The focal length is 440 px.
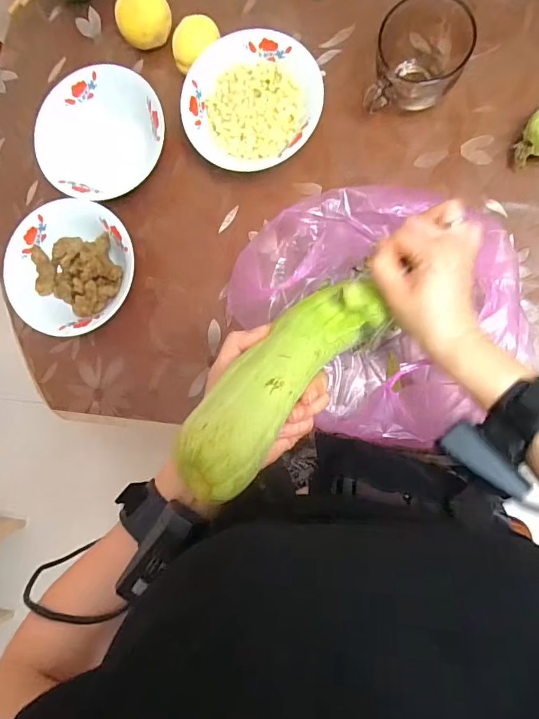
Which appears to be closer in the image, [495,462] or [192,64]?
[495,462]

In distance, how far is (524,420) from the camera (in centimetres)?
33.1

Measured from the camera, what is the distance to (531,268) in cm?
54.1

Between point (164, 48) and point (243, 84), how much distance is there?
148 mm

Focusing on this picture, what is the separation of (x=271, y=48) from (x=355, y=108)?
12.6 centimetres

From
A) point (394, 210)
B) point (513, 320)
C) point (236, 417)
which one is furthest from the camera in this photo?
point (394, 210)

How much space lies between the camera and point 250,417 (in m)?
0.275

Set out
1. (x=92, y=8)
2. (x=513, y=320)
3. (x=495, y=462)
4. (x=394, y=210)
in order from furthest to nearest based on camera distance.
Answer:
1. (x=92, y=8)
2. (x=394, y=210)
3. (x=513, y=320)
4. (x=495, y=462)

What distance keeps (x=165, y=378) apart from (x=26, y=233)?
0.260 m

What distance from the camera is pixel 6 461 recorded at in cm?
153.8

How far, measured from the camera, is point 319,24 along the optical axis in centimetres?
57.7

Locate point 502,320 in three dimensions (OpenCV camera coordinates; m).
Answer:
(0.224, -0.038, 0.426)

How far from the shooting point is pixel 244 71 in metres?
0.554

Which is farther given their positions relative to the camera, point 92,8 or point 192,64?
point 92,8

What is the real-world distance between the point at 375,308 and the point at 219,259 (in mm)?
275

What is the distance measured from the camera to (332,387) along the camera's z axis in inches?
22.33

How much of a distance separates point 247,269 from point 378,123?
271mm

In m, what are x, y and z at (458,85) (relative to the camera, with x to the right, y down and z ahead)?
(0.237, -0.343, 0.556)

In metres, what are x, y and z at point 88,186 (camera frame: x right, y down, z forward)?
(-0.237, -0.227, 0.581)

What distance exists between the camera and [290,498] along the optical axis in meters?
0.353

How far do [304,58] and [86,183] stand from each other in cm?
31.4

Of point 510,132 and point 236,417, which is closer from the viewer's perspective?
point 236,417

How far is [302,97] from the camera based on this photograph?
1.777 ft
